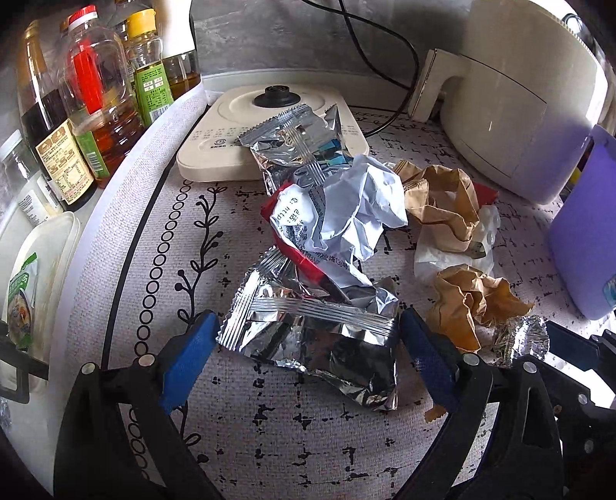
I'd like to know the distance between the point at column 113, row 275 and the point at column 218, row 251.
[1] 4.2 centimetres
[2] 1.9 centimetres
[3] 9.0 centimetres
3
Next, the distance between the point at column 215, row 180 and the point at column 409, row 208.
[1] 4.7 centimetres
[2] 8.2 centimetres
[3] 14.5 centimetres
3
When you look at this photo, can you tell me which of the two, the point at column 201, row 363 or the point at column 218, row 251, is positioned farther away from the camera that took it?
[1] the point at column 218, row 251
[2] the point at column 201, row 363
1
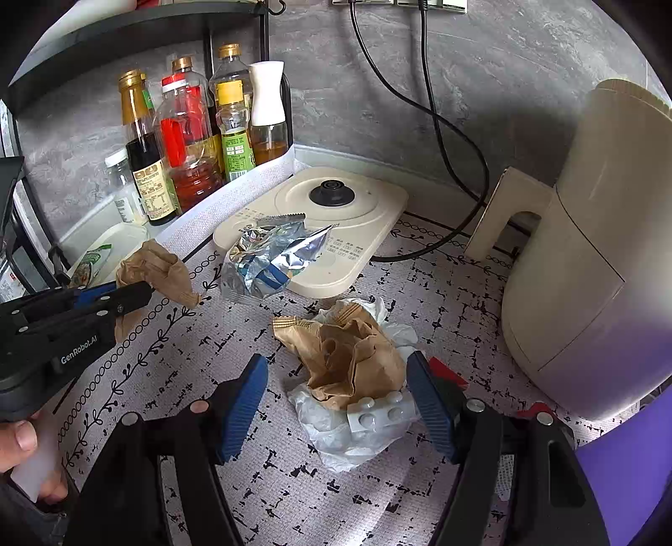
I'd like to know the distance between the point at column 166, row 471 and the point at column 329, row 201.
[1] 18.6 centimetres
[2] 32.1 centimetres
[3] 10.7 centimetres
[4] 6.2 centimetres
2
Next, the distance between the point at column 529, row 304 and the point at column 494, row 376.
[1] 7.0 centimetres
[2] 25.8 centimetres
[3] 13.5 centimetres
1
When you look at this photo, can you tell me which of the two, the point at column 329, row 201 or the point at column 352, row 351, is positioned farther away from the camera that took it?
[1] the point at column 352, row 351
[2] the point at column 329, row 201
2
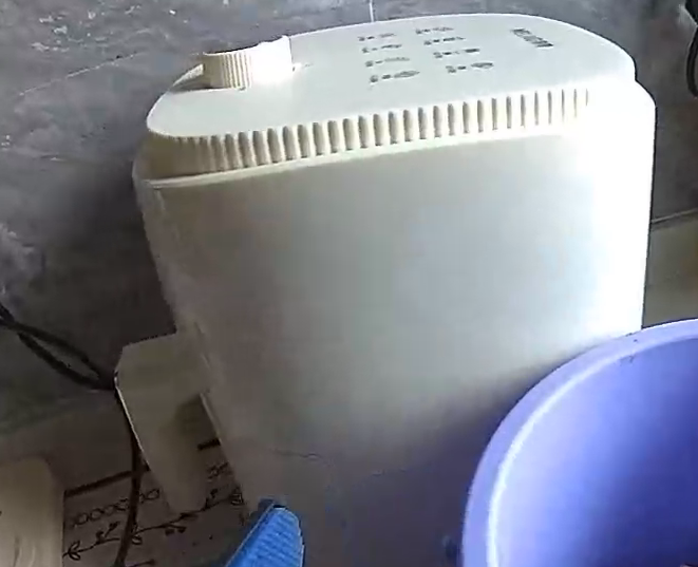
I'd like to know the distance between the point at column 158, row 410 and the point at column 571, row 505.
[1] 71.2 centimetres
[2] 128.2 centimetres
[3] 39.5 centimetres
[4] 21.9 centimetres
4
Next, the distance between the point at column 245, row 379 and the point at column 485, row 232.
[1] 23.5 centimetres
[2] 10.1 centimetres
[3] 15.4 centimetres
2
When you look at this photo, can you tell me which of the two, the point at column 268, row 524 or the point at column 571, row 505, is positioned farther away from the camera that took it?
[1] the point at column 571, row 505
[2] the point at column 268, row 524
1
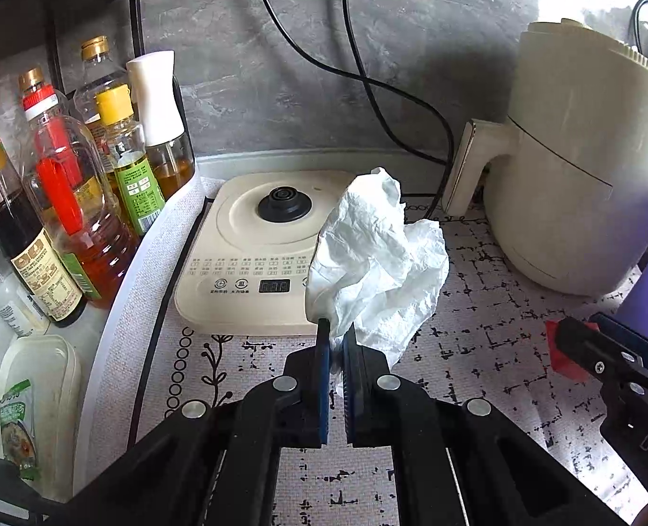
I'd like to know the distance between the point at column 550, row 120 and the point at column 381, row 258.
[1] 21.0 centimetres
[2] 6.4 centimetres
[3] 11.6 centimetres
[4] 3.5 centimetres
1
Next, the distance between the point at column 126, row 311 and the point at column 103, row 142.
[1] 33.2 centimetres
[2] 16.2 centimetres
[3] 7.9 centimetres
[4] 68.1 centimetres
2
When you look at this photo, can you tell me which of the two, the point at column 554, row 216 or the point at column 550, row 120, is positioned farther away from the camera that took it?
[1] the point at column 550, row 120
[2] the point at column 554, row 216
2
